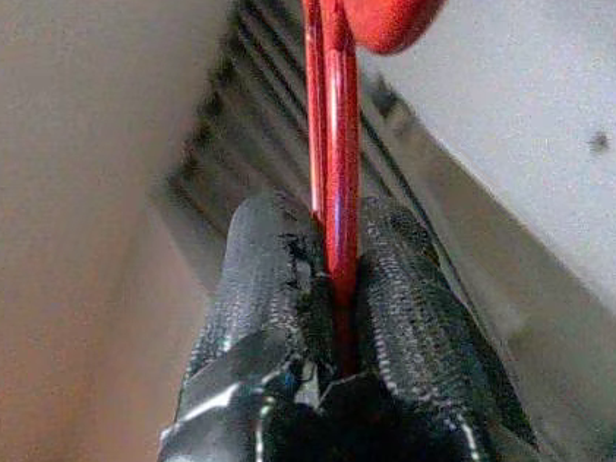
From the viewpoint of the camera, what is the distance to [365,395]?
0.061m

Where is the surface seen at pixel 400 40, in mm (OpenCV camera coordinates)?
(9, -19, 57)

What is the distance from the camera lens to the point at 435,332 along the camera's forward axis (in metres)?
0.063

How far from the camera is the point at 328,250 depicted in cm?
7.4

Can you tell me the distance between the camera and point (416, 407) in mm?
59

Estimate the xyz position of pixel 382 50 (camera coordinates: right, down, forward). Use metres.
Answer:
(0.008, -0.018, 0.059)

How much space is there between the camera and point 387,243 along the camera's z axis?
74 millimetres

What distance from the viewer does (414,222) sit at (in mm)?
81

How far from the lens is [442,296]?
0.224 ft

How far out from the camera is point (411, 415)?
5.9cm

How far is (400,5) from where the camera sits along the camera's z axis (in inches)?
2.09
